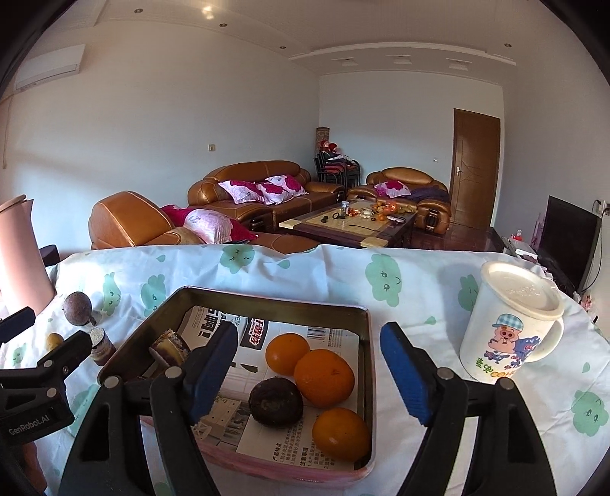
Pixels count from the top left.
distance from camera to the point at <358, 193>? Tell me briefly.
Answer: Approximately 333.8 centimetres.
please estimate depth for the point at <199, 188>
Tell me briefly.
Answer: It's 227.6 centimetres away.
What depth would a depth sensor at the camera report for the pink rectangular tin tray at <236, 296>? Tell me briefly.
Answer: 22.4 centimetres from the camera.
